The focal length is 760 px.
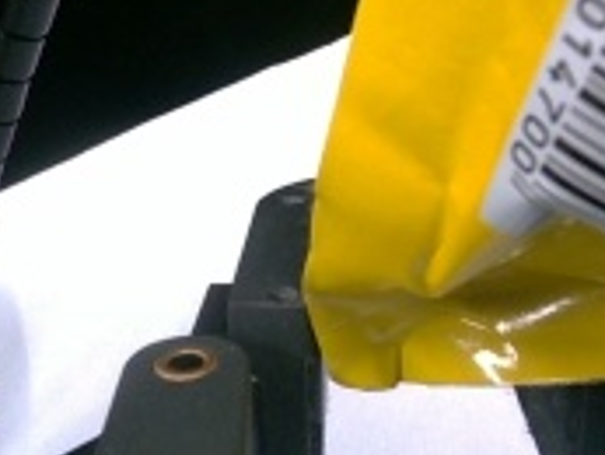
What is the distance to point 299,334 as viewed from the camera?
79 mm

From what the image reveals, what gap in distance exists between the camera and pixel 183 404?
68mm

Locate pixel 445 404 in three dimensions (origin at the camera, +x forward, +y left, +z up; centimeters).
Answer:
(24.4, -4.7, -5.7)

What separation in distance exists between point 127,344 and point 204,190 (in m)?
0.089

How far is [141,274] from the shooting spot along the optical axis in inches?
13.10

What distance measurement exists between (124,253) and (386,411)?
0.499 feet

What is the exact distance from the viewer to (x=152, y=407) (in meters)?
0.068

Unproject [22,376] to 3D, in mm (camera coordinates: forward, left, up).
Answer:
(311, 110, -59)

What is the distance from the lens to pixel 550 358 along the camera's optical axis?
0.230 ft

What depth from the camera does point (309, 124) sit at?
1.239 ft

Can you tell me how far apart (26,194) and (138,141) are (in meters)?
0.063

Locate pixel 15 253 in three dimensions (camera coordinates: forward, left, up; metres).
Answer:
(0.370, 0.135, -0.012)

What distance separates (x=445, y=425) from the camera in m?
0.239

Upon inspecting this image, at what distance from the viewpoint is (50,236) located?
0.372 m

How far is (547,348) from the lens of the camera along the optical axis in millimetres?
70
